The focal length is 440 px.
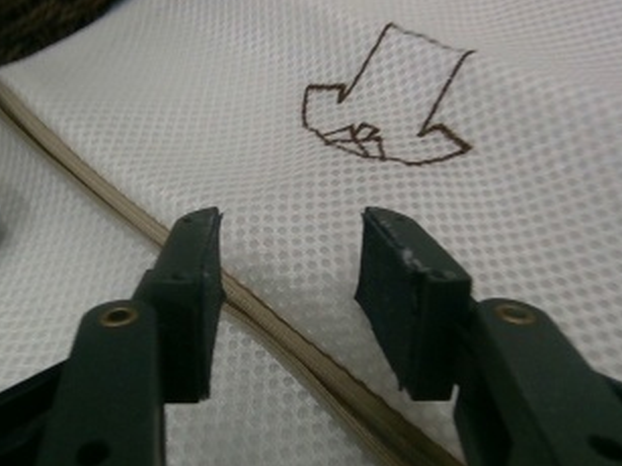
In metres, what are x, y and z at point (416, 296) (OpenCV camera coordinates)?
(0.017, 0.011, 0.075)

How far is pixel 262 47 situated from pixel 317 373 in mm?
137

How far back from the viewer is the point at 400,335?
0.262 feet

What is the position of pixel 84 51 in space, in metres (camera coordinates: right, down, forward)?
(-0.103, -0.083, 0.190)

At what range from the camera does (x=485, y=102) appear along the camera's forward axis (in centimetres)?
15.1

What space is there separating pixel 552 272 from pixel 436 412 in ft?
0.174

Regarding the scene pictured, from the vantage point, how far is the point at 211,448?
4.30 inches

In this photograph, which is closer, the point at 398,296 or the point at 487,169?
the point at 398,296

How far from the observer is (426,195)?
0.139m

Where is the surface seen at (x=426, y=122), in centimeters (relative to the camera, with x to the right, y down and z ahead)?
(3.9, -3.8, 15.5)

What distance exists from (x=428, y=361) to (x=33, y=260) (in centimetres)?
13.2

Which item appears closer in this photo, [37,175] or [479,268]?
[479,268]

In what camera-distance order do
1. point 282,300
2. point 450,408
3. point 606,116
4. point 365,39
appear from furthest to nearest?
point 365,39, point 606,116, point 282,300, point 450,408

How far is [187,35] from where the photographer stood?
189mm

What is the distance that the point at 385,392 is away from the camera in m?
0.093

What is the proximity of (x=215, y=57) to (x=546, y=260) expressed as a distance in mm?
143

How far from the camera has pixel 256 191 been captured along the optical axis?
0.142 meters

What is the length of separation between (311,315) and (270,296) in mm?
12

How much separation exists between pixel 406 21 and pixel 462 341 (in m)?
0.144

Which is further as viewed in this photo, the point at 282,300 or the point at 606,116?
the point at 606,116

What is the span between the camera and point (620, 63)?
6.33 inches

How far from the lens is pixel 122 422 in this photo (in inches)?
1.91

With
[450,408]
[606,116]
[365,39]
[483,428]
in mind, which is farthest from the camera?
[365,39]
